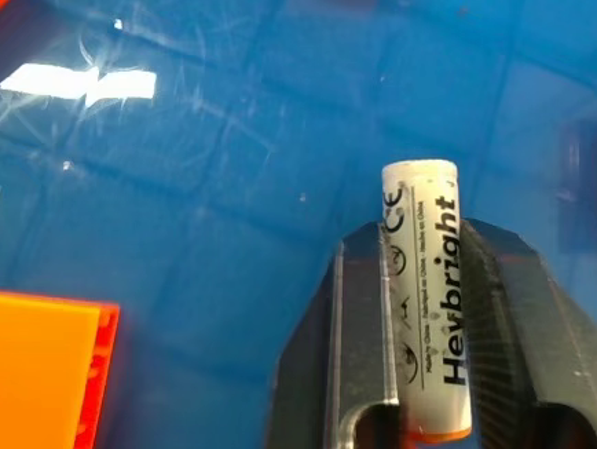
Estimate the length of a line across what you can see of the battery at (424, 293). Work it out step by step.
True size ~ 4.9 cm
Edges: (417, 160), (433, 440)
Size in pixels = sqrt((433 - 417)**2 + (440 - 160)**2) = 280 px
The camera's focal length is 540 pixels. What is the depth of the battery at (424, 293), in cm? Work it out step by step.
Depth = focal length * true size / size in pixels = 540 * 4.9 / 280 = 9.4 cm
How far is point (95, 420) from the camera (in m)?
0.098
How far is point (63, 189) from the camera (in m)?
0.115
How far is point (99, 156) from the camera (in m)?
0.118
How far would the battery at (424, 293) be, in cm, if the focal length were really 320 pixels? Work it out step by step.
Depth = focal length * true size / size in pixels = 320 * 4.9 / 280 = 5.6 cm
